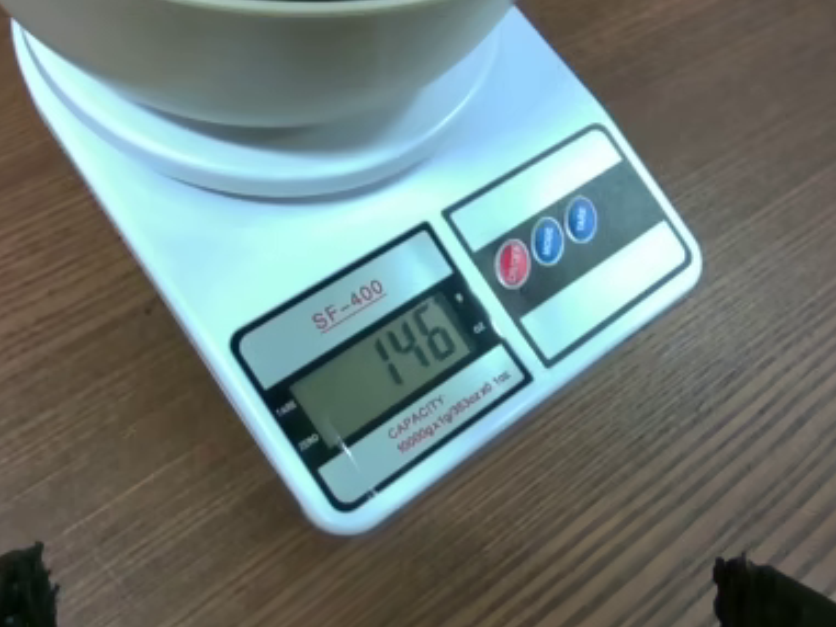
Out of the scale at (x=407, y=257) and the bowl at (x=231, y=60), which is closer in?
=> the bowl
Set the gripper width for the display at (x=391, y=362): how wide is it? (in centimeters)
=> 2.1 cm
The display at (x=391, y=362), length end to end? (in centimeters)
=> 4.9 cm
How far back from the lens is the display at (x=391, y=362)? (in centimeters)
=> 19.7 cm
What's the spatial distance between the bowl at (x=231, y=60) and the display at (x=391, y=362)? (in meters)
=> 0.090 m
